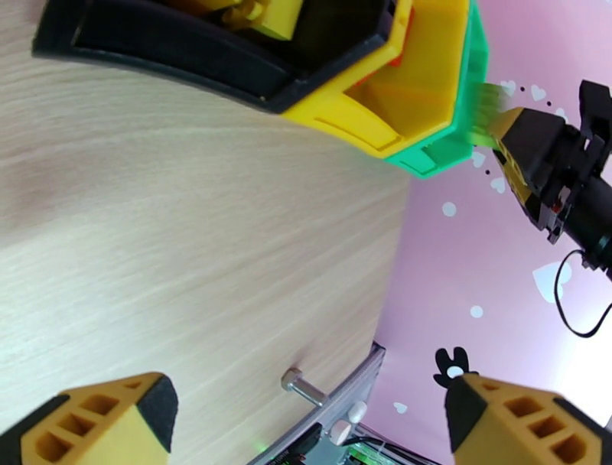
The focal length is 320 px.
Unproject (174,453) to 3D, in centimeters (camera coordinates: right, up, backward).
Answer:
(-11.4, -18.4, -20.8)

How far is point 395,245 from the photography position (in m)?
0.429

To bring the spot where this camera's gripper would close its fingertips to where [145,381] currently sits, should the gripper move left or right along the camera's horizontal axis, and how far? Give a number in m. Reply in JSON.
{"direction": "left", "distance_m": 0.051}

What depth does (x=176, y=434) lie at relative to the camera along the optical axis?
20.5 cm

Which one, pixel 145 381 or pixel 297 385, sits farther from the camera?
pixel 297 385

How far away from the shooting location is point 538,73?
0.301m

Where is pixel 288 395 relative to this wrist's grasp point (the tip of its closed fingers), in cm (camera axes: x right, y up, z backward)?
(-2.4, -12.7, -24.1)

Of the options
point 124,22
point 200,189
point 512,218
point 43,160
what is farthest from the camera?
point 512,218

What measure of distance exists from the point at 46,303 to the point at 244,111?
145 millimetres

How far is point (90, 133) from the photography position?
10.5 centimetres

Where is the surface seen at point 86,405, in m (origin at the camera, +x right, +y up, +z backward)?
(-0.060, -0.045, -0.060)

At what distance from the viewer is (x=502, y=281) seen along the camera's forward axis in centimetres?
42.8

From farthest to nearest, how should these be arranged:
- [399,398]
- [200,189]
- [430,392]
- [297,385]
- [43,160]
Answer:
[399,398]
[430,392]
[297,385]
[200,189]
[43,160]

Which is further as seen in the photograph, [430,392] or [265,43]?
[430,392]

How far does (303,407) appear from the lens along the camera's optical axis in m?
0.382

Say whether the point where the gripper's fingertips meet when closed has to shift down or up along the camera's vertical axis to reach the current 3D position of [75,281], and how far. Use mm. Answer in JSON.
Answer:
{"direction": "up", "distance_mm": 29}

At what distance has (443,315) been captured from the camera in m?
0.507

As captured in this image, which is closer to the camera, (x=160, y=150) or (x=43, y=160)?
(x=43, y=160)

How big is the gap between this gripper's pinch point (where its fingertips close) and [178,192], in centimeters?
11.7

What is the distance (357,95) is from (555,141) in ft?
0.525

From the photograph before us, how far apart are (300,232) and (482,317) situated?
388 millimetres

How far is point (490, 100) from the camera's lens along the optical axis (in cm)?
27.1

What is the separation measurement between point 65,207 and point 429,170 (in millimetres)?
327

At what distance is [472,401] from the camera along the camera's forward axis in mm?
76

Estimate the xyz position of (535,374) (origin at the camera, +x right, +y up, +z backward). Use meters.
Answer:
(0.399, -0.235, -0.408)

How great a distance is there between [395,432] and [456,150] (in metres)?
0.656
